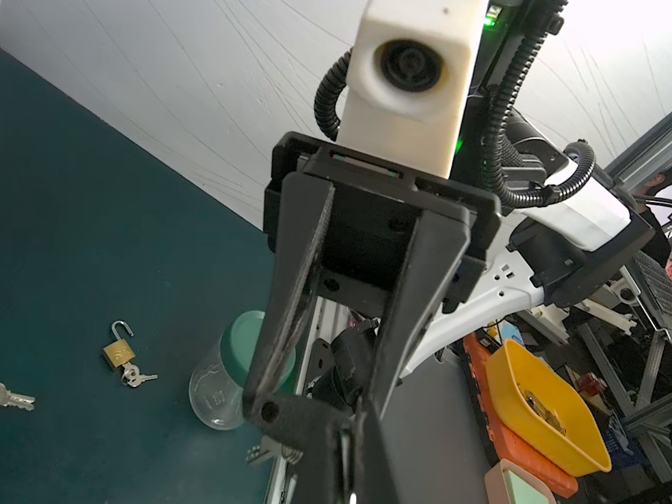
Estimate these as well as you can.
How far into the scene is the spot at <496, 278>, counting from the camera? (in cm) 46.8 centimetres
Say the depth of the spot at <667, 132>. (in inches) 23.5 inches
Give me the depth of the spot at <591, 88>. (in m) 0.587 metres
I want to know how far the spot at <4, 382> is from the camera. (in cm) 37.0 centimetres
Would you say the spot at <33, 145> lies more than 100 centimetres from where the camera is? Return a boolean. False
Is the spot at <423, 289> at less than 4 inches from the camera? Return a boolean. False
